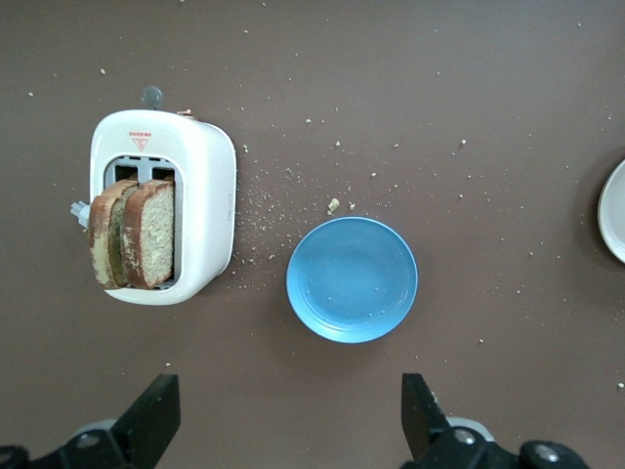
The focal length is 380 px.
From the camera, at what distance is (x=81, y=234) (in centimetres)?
58.5

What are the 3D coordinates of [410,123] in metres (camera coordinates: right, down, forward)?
(0.138, -0.168, 0.551)

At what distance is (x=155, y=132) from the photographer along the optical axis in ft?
1.315

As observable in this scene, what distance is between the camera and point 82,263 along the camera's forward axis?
23.36 inches

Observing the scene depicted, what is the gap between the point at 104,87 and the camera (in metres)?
0.547

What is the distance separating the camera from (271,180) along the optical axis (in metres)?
0.568

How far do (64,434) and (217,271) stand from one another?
434mm

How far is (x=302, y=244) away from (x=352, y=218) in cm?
8.3

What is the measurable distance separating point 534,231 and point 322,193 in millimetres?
330

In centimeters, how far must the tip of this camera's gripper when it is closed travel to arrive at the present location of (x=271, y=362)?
48.0

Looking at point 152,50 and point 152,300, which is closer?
point 152,300

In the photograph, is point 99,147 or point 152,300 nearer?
point 99,147

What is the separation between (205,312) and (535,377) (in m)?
0.550

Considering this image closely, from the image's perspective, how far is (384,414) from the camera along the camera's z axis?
2.078 feet

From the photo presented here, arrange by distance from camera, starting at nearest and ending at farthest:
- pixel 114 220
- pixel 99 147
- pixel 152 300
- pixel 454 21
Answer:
pixel 114 220 < pixel 99 147 < pixel 152 300 < pixel 454 21

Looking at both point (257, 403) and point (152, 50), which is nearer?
point (152, 50)

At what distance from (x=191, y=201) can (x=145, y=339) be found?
1.048 feet

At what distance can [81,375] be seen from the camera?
62.8cm

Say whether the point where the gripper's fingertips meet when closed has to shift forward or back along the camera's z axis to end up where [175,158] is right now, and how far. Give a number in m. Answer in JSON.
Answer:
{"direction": "forward", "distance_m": 0.242}

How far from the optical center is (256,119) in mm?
553

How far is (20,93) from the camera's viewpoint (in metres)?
0.550

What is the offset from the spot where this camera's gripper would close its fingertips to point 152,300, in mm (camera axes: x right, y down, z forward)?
(-178, 9, 271)

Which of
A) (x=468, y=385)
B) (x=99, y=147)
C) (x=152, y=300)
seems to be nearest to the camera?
(x=99, y=147)

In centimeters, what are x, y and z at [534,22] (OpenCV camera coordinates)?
(30.6, -30.1, 52.4)

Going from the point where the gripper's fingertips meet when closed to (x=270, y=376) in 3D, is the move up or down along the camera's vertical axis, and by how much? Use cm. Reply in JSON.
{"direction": "down", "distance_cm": 16.6}

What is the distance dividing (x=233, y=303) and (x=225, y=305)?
1.5cm

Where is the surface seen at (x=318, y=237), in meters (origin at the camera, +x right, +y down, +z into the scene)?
(0.005, -0.001, 0.568)
